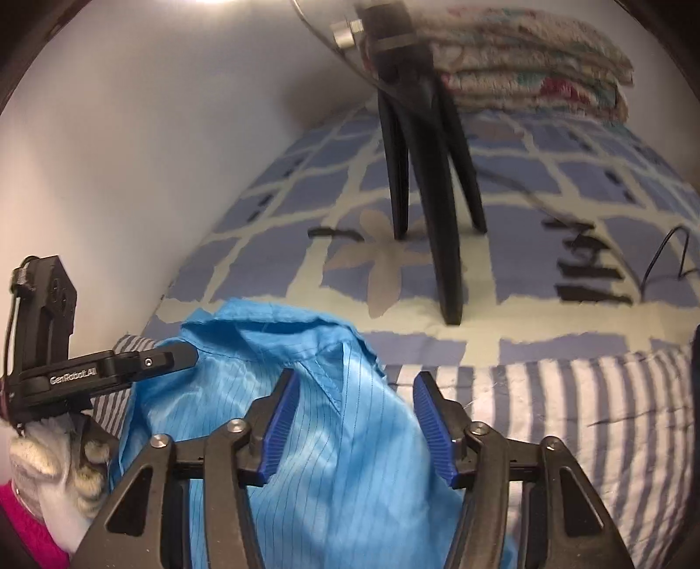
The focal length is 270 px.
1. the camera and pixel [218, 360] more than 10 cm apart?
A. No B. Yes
B
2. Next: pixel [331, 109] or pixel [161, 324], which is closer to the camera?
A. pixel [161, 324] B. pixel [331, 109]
A
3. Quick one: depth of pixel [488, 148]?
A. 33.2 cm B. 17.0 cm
A
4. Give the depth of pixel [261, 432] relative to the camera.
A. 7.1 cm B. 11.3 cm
A
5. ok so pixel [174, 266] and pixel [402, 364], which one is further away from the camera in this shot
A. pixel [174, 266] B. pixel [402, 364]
A
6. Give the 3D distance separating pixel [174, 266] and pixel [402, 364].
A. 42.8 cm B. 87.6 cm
A
